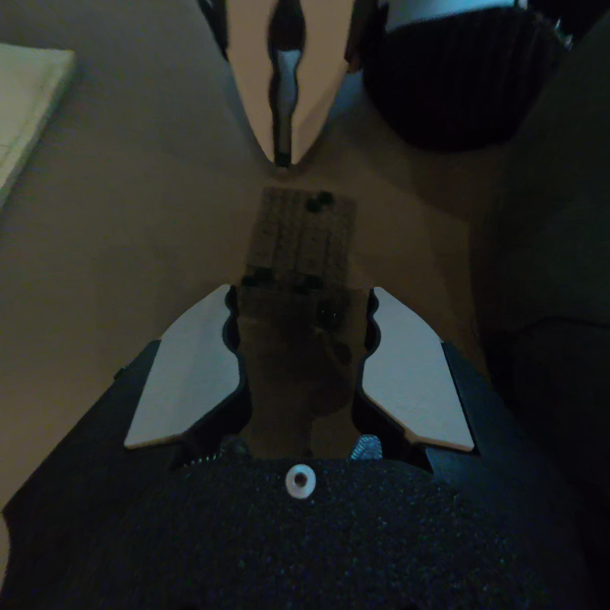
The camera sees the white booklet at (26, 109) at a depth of 7.6 inches.
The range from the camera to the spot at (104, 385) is 5.8 inches.
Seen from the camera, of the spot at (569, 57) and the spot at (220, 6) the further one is the spot at (569, 57).
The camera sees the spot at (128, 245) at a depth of 6.7 inches.
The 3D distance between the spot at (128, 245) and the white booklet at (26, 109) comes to 5.6 inches.
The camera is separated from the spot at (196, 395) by 2.7 inches.
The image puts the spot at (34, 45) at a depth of 8.5 inches.
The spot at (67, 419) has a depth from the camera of 5.5 inches.
